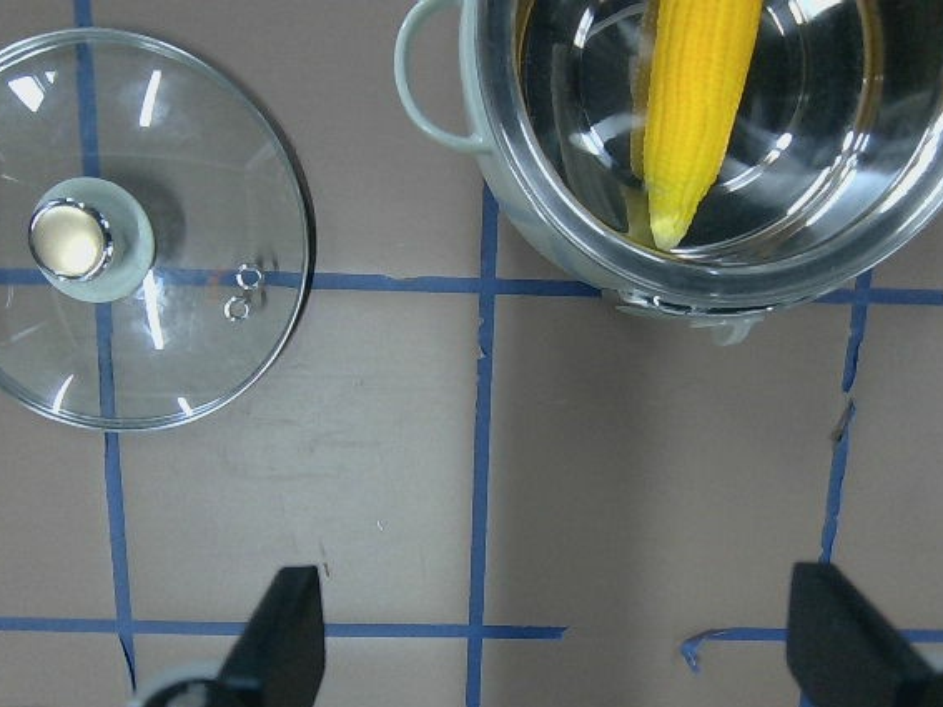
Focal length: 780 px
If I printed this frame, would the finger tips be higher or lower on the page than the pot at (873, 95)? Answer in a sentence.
The finger tips are lower in the frame.
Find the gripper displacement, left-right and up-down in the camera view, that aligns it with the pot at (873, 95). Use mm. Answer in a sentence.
You point straight at the pot at (873, 95) after moving 175 mm right and 140 mm up.
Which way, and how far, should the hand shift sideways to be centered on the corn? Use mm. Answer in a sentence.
The side-to-side move that centers the gripper on the corn is 81 mm right.
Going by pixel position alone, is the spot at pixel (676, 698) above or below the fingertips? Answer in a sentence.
The spot at pixel (676, 698) appears below the fingertips in the photo.
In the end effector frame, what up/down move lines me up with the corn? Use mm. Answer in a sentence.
In the gripper frame, the vertical correction needed to align with the corn is 162 mm up.
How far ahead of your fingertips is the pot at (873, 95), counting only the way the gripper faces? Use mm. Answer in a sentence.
Along where the gripper points, the separation between its tips and the pot at (873, 95) is 277 mm.
